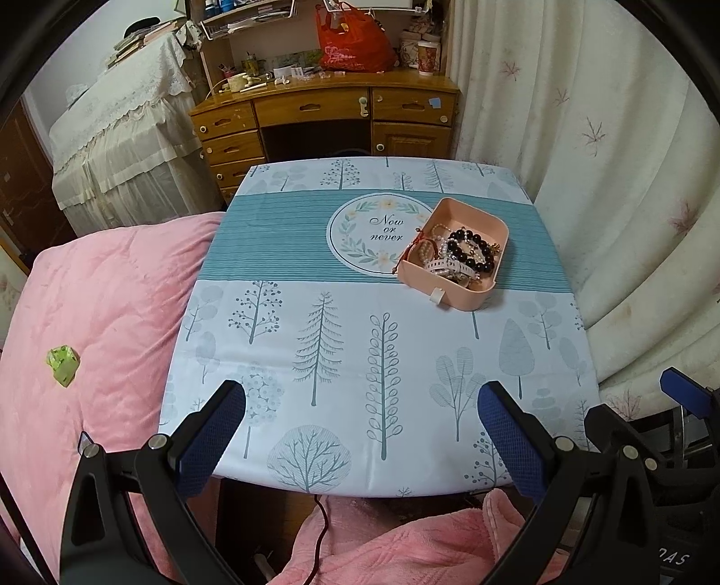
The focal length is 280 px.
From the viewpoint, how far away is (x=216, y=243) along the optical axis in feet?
1.553

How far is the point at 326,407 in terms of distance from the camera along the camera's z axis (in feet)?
1.049

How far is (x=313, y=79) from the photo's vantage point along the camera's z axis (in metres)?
0.870

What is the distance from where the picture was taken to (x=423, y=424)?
0.304m

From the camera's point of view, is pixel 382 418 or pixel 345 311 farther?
pixel 345 311

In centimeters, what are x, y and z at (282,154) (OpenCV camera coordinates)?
(-39.5, -78.2, 124.1)

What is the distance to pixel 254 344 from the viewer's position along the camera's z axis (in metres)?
0.367

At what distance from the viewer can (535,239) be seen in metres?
0.446

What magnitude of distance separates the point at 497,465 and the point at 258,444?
0.295 m

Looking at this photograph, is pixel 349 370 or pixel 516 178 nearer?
pixel 349 370

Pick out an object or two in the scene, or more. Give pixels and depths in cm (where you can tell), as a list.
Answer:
- tablecloth (315, 324): 37.7 cm
- black bead bracelet (470, 250)

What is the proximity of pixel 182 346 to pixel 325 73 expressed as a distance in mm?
1225

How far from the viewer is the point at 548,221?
457 millimetres

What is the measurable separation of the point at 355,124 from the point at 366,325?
1157 mm

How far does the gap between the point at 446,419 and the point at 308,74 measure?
4.453 feet

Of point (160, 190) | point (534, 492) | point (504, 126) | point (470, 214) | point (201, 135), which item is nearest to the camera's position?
point (534, 492)

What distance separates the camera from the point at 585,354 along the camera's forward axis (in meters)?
0.326

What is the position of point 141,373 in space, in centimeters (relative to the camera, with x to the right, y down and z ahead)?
(-50.0, 15.5, 47.7)
